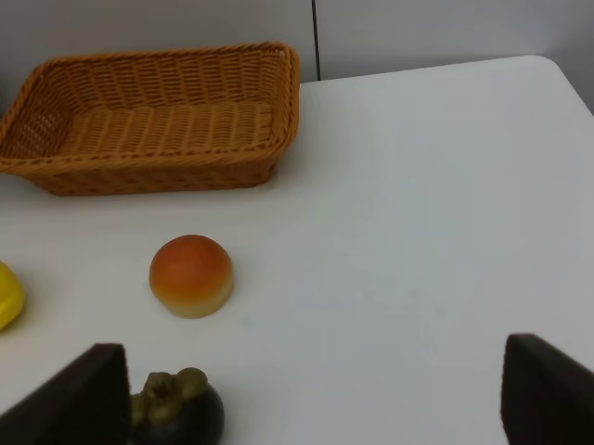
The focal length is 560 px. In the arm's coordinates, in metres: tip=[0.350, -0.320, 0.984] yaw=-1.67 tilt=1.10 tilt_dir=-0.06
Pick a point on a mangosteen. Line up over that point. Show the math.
Mangosteen: pixel (176, 413)
Spot straight below the gripper: below the picture
Error right in the picture ≈ -0.096 m
Error up in the picture ≈ 0.082 m
Picture right, in the arm's axes = (cos(yaw), sin(yaw)) = (cos(-1.67), sin(-1.67)) = (-0.099, -0.995)
Picture up, in the arm's axes = (-sin(yaw), cos(yaw)) = (0.995, -0.099)
Move = error right × picture right + error up × picture up = -0.096 × (-0.099, -0.995) + 0.082 × (0.995, -0.099) = (0.091, 0.087) m
Target = tip + move = (0.350, -0.320) + (0.091, 0.087) = (0.441, -0.233) m
Length of the move = √(0.091² + 0.087²) = 0.126 m
Lined up before moving (within 0.02 m)? 0.126 ≥ 0.02, so no
